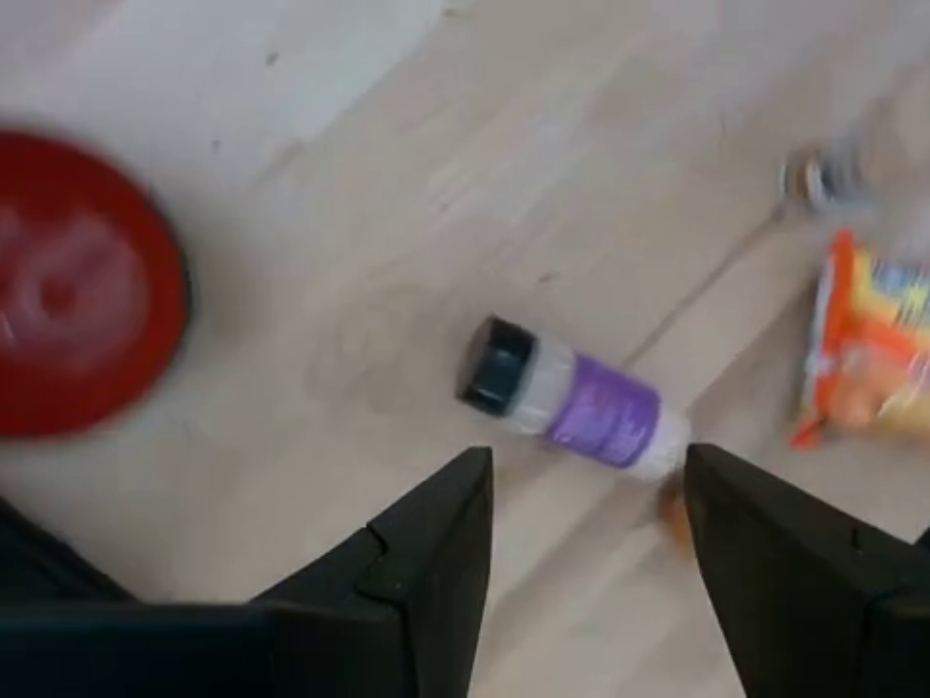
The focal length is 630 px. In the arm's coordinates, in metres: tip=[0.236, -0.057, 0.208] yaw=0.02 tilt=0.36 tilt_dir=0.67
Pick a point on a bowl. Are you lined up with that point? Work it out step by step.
Bowl: pixel (33, 278)
Where the gripper would land: (425, 339)
Gap right in the image ≈ -0.153 m
Gap up in the image ≈ 0.031 m
Image right, in the arm's axes = (cos(yaw), sin(yaw)) = (cos(0.02), sin(0.02)) = (1.000, 0.020)
Image up, in the arm's axes = (-sin(yaw), cos(yaw)) = (-0.020, 1.000)
Move = gap right × image right + gap up × image up = -0.153 × (1.000, 0.020) + 0.031 × (-0.020, 1.000) = (-0.154, 0.028) m
New position = tip + move = (0.236, -0.057) + (-0.154, 0.028) = (0.082, -0.029) m
Length of the move = √((-0.154)² + 0.028²) = 0.157 m
Lined up (within 0.02 m)? 0.157 ≥ 0.02, so no
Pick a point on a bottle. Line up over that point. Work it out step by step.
Bottle: pixel (568, 396)
Where the gripper would land: (425, 339)
Gap right in the image ≈ 0.059 m
Gap up in the image ≈ -0.023 m
Image right, in the arm's axes = (cos(yaw), sin(yaw)) = (cos(0.02), sin(0.02)) = (1.000, 0.020)
Image up, in the arm's axes = (-sin(yaw), cos(yaw)) = (-0.020, 1.000)
Move = gap right × image right + gap up × image up = 0.059 × (1.000, 0.020) + (-0.023) × (-0.020, 1.000) = (0.059, -0.022) m
New position = tip + move = (0.236, -0.057) + (0.059, -0.022) = (0.295, -0.079) m
Length of the move = √(0.059² + (-0.022)²) = 0.063 m
Lined up before the move (within 0.02 m)? 0.063 ≥ 0.02, so no
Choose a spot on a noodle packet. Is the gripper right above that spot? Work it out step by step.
Noodle packet: pixel (915, 363)
Where the gripper would land: (425, 339)
Gap right in the image ≈ 0.242 m
Gap up in the image ≈ -0.013 m
Image right, in the arm's axes = (cos(yaw), sin(yaw)) = (cos(0.02), sin(0.02)) = (1.000, 0.020)
Image up, in the arm's axes = (-sin(yaw), cos(yaw)) = (-0.020, 1.000)
Move = gap right × image right + gap up × image up = 0.242 × (1.000, 0.020) + (-0.013) × (-0.020, 1.000) = (0.242, -0.008) m
New position = tip + move = (0.236, -0.057) + (0.242, -0.008) = (0.478, -0.065) m
Length of the move = √(0.242² + (-0.008)²) = 0.242 m
Lined up (within 0.02 m)? 0.242 ≥ 0.02, so no
